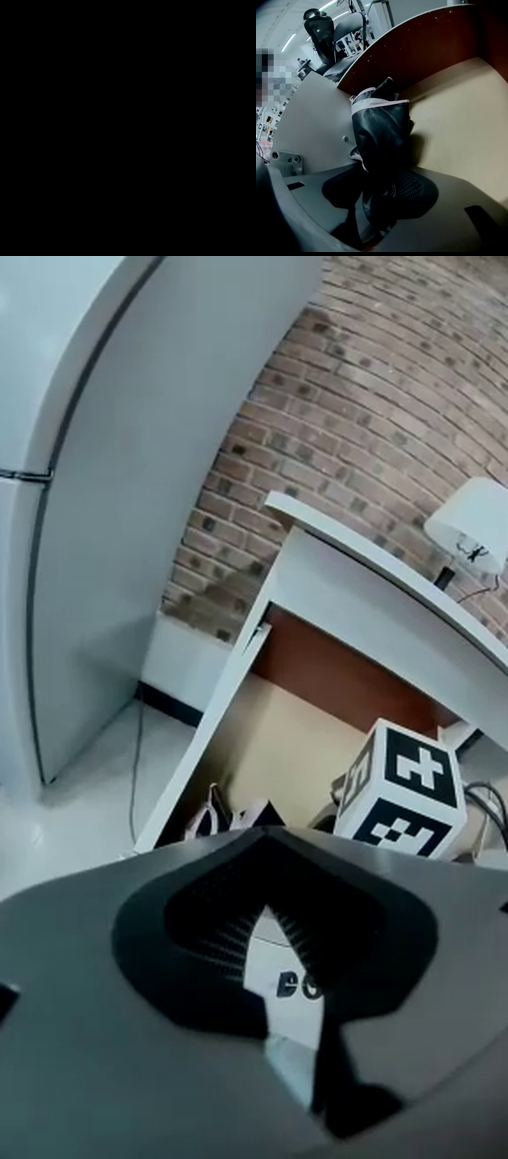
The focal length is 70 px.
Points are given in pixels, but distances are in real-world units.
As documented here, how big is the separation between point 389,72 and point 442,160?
158 millimetres

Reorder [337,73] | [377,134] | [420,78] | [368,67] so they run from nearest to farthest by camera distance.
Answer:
[377,134]
[368,67]
[420,78]
[337,73]

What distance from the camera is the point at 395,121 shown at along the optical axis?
80mm

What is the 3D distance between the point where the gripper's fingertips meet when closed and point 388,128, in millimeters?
60

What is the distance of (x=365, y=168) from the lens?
82 millimetres

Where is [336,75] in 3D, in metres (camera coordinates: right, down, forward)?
(-0.313, -0.345, 0.413)

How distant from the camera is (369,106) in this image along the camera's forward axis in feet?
0.285

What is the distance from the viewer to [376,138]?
0.077 metres

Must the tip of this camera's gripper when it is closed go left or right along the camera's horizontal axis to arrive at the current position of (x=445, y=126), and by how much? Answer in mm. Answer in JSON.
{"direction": "right", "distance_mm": 94}

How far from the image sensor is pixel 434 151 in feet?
0.288

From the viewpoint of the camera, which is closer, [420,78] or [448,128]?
[448,128]

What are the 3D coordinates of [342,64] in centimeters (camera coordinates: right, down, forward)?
(-32.1, -50.1, 46.3)

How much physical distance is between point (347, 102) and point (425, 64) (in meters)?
0.159

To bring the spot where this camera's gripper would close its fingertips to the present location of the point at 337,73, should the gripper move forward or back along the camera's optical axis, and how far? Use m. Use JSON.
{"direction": "forward", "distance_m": 0.294}

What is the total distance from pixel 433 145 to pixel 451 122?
0.041 metres

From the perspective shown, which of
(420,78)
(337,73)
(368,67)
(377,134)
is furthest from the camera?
(337,73)

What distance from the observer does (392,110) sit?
3.19 inches

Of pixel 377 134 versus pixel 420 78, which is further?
pixel 420 78

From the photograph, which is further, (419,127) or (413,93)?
(413,93)

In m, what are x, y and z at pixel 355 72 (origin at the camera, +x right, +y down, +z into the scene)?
(-0.045, -0.090, 0.105)

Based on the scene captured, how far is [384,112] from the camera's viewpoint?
0.269 feet

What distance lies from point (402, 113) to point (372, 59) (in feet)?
0.313

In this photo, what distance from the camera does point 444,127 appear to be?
0.086 meters

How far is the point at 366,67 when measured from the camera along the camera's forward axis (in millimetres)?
101

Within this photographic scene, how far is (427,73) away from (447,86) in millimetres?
45

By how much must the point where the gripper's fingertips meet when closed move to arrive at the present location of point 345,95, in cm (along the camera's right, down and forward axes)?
(-6.5, -11.4, 2.6)

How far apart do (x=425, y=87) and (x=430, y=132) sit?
8.5cm
